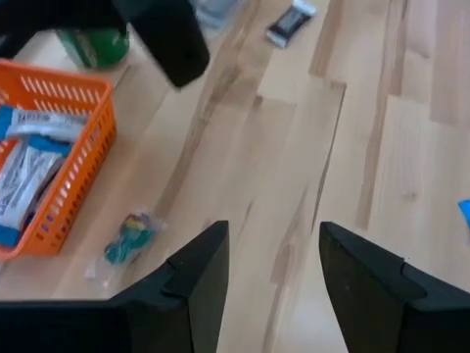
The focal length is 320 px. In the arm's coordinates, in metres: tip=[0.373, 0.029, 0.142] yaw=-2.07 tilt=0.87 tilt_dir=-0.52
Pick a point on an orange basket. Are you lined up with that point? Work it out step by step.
Orange basket: pixel (78, 186)
Going straight down, the gripper lands at: (257, 303)
Error right in the picture ≈ -0.143 m
Error up in the picture ≈ 0.084 m
Picture right, in the arm's axes = (cos(yaw), sin(yaw)) = (cos(-2.07), sin(-2.07)) = (-0.479, -0.878)
Picture up, in the arm's axes = (-sin(yaw), cos(yaw)) = (0.878, -0.479)
Move = error right · picture right + error up · picture up = -0.143 · (-0.479, -0.878) + 0.084 · (0.878, -0.479) = (0.142, 0.085) m
Goal = tip + move = (0.373, 0.029) + (0.142, 0.085) = (0.515, 0.114) m
Distance to move = √(0.142² + 0.085²) = 0.165 m
Lined up (within 0.02 m)? 0.165 ≥ 0.02, so no
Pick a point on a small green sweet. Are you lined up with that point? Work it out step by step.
Small green sweet: pixel (128, 235)
Going straight down, the gripper lands at: (257, 303)
Error right in the picture ≈ -0.100 m
Error up in the picture ≈ 0.047 m
Picture right, in the arm's axes = (cos(yaw), sin(yaw)) = (cos(-2.07), sin(-2.07)) = (-0.479, -0.878)
Picture up, in the arm's axes = (-sin(yaw), cos(yaw)) = (0.878, -0.479)
Move = error right · picture right + error up · picture up = -0.100 · (-0.479, -0.878) + 0.047 · (0.878, -0.479) = (0.089, 0.065) m
Goal = tip + move = (0.373, 0.029) + (0.089, 0.065) = (0.462, 0.094) m
Distance to move = √(0.089² + 0.065²) = 0.110 m
Lined up (within 0.02 m)? 0.110 ≥ 0.02, so no
